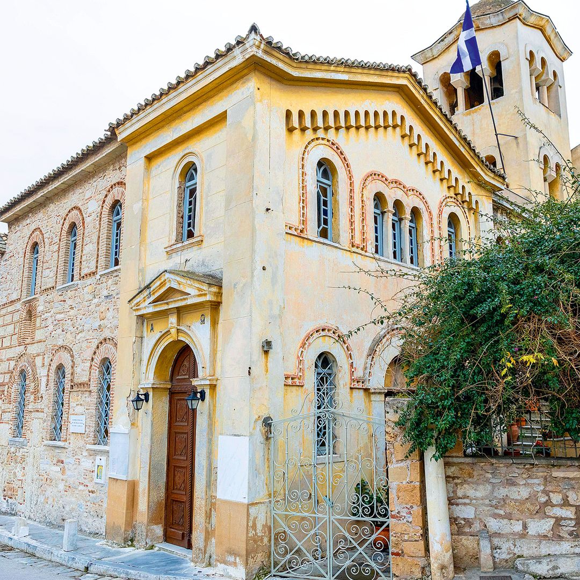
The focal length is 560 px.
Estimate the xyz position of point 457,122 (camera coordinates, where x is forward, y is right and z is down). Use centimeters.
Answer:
(1994, 594, -592)

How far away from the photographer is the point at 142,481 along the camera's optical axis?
9375 millimetres

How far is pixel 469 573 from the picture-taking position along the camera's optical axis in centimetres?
641

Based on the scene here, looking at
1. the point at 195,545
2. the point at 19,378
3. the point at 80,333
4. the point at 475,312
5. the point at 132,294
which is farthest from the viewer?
the point at 19,378

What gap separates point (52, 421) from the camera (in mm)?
12922

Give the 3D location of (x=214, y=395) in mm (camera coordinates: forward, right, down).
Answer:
(8344, -1118, 1564)

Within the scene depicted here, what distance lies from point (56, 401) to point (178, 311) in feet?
19.0

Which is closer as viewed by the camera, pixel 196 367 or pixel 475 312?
pixel 475 312

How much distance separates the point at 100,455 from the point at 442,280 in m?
7.54

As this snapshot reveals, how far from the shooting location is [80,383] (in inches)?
472

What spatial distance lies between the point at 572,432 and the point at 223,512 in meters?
4.51

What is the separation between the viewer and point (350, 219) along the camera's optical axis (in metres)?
10.1

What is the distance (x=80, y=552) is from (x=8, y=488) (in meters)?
6.38

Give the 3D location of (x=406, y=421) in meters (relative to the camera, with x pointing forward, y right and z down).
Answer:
(6.73, 1.39, 1.57)

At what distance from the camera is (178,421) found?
9.54 meters

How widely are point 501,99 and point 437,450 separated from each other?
16045 mm

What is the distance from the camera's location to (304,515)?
7.11 meters

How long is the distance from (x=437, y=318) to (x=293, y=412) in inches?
102

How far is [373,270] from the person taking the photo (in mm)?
10328

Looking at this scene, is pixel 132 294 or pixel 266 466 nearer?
pixel 266 466

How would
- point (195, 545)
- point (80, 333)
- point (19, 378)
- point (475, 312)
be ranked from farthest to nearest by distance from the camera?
point (19, 378), point (80, 333), point (195, 545), point (475, 312)

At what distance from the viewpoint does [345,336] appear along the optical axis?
9.39 metres

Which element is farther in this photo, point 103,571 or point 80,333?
point 80,333
